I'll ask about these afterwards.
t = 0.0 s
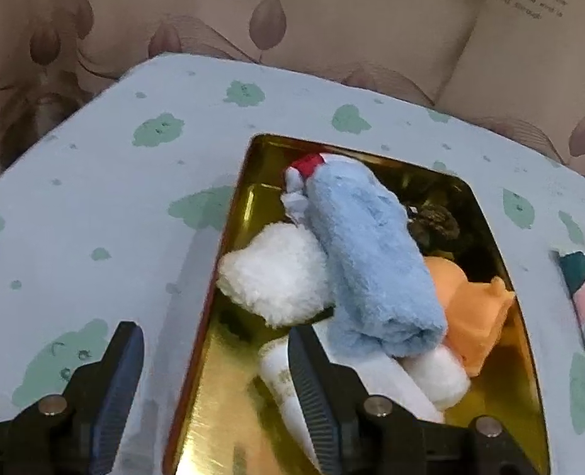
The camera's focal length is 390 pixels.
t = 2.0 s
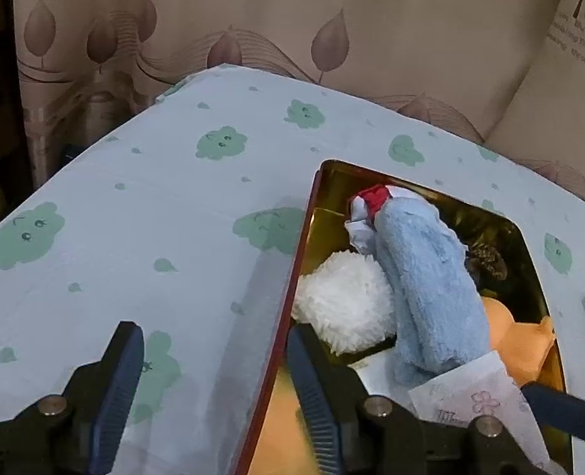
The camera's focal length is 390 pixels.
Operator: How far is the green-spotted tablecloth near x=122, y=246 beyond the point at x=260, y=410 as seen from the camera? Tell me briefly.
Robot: About 0.098 meters.
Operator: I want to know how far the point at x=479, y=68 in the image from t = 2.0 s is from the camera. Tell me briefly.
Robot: Estimated at 0.427 meters.
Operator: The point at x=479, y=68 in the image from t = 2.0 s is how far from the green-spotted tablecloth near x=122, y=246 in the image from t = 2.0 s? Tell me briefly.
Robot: Estimated: 0.467 meters.
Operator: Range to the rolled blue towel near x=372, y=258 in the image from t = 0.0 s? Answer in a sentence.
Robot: It's 0.175 meters away.
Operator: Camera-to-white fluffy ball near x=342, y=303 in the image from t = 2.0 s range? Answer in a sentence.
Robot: The depth is 0.193 meters.
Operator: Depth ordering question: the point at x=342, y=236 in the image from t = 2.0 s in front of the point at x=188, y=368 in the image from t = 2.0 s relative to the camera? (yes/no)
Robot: no
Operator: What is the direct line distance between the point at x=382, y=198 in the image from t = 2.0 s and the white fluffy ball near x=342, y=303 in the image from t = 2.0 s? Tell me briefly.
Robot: Somewhere around 0.102 meters.
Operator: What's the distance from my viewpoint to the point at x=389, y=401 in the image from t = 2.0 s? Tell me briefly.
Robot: Close to 0.082 meters.
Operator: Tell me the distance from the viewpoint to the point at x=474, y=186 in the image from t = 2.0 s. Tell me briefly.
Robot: Estimated at 0.411 meters.
